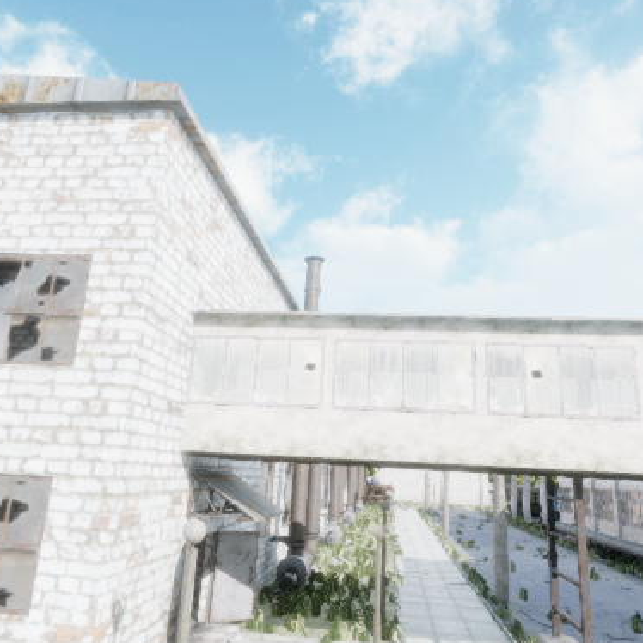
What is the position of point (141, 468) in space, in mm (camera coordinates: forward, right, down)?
(10064, -3257, 2675)

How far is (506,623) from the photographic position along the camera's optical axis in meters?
16.9

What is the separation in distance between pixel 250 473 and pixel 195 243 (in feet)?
27.7

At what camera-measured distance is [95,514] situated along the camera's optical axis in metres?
9.03

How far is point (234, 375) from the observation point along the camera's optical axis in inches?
619

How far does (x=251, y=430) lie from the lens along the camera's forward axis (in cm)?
1171

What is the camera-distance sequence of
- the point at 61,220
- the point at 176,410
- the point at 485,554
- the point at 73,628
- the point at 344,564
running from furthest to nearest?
the point at 485,554
the point at 344,564
the point at 176,410
the point at 61,220
the point at 73,628

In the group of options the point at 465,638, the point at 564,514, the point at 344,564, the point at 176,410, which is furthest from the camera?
the point at 564,514

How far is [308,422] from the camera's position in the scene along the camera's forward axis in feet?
38.1

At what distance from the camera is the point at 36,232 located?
10618mm

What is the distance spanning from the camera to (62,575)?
884cm

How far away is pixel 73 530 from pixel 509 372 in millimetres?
10980

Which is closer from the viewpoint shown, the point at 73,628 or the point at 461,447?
the point at 73,628

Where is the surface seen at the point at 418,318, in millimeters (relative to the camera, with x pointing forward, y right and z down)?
(11907, 2115, -50)

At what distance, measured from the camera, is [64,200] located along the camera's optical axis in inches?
423

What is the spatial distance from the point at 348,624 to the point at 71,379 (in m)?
11.2

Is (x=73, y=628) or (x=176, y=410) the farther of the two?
(x=176, y=410)

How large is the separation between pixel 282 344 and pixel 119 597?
7.84 metres

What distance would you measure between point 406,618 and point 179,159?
14801mm

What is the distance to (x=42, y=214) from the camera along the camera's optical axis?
10.7 m

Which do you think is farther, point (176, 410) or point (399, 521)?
point (399, 521)

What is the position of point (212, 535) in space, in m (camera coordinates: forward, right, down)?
(14.51, -2.86, 5.62)

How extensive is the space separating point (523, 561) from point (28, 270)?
28.6 metres
